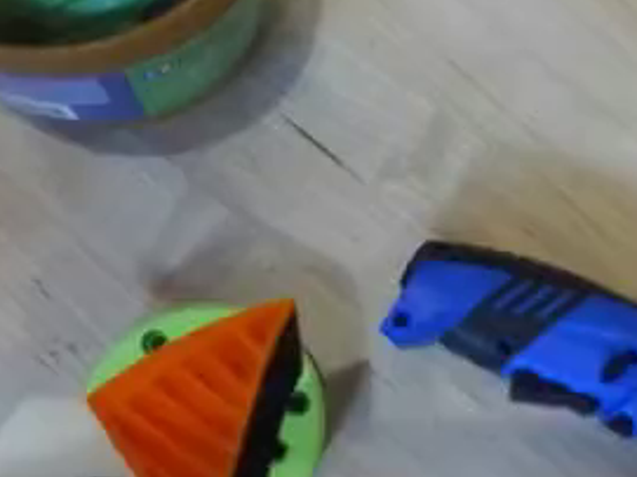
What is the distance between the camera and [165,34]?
0.927 feet

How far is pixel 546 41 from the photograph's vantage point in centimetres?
37.9

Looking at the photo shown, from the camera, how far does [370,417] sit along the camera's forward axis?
0.344m

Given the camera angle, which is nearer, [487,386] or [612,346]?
[612,346]

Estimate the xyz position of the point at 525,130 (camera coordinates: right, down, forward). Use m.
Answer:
(0.090, -0.048, 0.369)

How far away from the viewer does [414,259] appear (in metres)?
0.330

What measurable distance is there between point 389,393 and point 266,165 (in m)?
0.108

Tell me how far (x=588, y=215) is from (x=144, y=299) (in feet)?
0.616

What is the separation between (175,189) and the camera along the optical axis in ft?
1.207

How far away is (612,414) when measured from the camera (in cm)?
31.0

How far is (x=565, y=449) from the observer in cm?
33.8

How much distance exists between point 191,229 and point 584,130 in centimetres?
17.3

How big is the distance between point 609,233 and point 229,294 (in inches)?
6.40

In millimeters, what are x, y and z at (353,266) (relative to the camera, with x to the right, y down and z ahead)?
(15, 12, 358)

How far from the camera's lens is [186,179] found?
369 millimetres

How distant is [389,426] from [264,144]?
0.129m

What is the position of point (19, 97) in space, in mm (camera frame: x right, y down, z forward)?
(-100, -48, 316)

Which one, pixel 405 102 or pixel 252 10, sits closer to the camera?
pixel 252 10

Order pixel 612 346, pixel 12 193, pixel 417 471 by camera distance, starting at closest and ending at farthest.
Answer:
pixel 612 346 < pixel 417 471 < pixel 12 193

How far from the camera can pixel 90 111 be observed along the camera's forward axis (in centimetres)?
32.9

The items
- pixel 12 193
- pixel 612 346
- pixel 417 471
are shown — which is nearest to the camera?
pixel 612 346

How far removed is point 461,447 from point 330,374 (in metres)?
0.061
